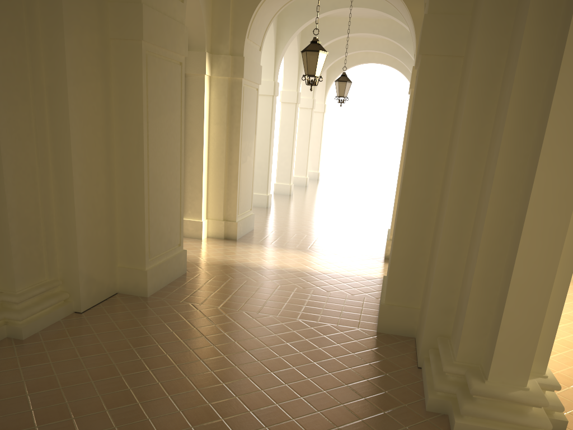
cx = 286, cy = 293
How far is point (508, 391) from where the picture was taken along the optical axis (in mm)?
4530

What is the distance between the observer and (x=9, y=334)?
586cm

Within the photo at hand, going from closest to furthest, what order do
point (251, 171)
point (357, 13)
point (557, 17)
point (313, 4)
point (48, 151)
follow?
point (557, 17) < point (48, 151) < point (251, 171) < point (313, 4) < point (357, 13)

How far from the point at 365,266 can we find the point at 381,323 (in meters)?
3.61

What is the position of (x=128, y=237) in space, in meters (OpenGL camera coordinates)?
(-2.36, 0.83, -7.36)

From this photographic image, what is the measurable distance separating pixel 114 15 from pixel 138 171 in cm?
197

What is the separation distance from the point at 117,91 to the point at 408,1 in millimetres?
6215

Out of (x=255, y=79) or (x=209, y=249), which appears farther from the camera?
(x=255, y=79)

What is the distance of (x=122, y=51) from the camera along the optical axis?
6556 millimetres

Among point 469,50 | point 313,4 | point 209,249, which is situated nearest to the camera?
point 469,50

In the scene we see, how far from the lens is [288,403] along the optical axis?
4.95 metres

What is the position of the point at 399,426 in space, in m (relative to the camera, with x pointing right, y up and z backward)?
(1.08, -1.28, -4.71)

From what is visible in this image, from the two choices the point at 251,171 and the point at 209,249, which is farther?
the point at 251,171

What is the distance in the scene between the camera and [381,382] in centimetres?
552

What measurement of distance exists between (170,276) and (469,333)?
510 cm

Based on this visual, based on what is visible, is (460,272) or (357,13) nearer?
(460,272)

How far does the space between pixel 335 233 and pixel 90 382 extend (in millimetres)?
9328

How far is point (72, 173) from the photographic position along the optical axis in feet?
20.2

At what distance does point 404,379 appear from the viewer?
5621 mm

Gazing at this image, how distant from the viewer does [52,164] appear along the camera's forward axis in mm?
6170

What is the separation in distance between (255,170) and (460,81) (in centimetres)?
1123

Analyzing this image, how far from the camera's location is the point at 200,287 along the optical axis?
8.19 m

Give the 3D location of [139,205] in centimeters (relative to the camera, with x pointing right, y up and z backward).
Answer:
(-215, 128, -717)
